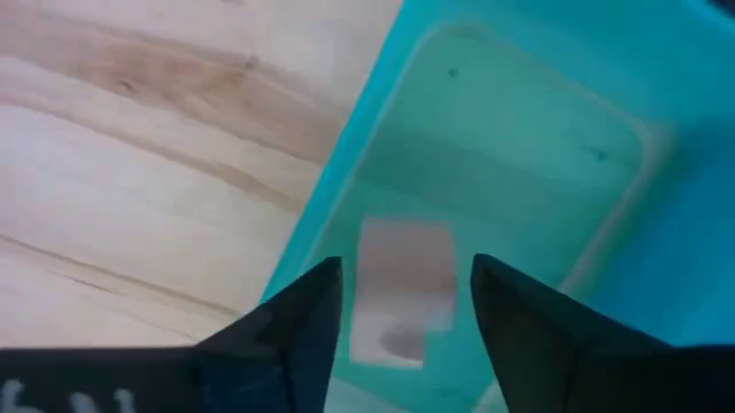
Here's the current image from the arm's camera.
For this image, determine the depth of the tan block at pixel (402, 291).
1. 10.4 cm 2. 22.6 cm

1

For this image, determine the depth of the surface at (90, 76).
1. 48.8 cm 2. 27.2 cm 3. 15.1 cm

3

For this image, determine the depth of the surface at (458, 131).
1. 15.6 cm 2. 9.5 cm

1

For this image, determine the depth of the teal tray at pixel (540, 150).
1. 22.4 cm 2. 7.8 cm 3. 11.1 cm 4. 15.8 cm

4

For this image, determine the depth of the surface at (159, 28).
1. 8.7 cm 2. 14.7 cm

2

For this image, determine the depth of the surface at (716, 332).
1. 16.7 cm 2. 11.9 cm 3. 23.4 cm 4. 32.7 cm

2

